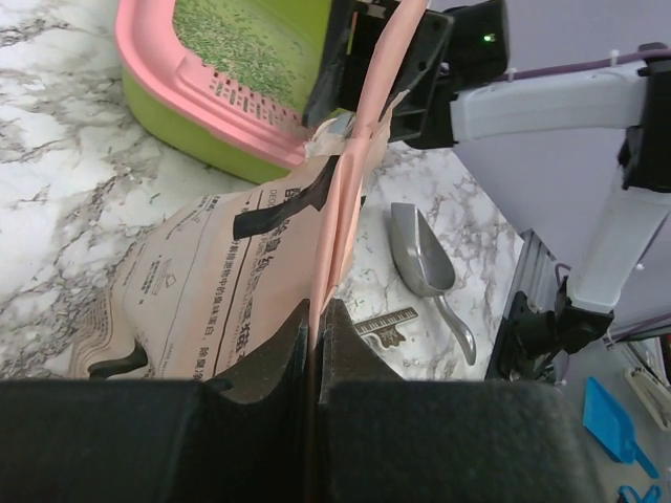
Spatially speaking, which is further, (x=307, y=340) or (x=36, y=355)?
(x=36, y=355)

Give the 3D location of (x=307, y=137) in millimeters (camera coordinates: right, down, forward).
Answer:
(-31, -117, 403)

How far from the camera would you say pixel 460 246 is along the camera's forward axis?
0.69m

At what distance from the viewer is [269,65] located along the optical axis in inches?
22.08

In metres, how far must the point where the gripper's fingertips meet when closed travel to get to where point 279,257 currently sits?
0.04

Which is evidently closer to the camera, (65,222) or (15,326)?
(15,326)

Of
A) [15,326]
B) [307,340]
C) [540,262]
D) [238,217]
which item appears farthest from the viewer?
[540,262]

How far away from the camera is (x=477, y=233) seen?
29.17 inches

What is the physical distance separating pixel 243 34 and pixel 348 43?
25.6 cm

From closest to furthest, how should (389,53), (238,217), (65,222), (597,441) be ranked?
(389,53) → (238,217) → (65,222) → (597,441)

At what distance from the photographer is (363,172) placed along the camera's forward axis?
0.13 meters

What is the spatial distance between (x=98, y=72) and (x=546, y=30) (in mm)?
680

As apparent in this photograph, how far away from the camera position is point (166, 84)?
0.33 metres

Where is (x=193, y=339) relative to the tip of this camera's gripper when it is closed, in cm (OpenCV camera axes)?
(-6.0, 1.9, 4.0)

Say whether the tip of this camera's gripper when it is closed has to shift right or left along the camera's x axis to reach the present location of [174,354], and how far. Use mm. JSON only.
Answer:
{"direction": "left", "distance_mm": 71}

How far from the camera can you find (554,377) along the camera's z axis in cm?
69.2

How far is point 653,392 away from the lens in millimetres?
864

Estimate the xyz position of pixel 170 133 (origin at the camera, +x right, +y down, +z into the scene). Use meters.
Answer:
(-0.160, -0.117, 0.386)

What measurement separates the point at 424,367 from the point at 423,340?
0.119 ft

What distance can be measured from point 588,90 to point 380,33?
208 millimetres

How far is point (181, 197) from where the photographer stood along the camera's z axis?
0.40 m

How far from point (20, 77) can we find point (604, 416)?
0.95 metres

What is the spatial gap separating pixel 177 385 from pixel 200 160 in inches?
17.02

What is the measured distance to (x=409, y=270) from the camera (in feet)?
1.75

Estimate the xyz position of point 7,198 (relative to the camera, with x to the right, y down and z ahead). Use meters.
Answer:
(-0.249, -0.044, 0.306)

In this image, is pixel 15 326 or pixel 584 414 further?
pixel 584 414

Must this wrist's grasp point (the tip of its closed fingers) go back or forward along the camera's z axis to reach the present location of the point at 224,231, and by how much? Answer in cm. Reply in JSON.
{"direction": "forward", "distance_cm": 7.3}
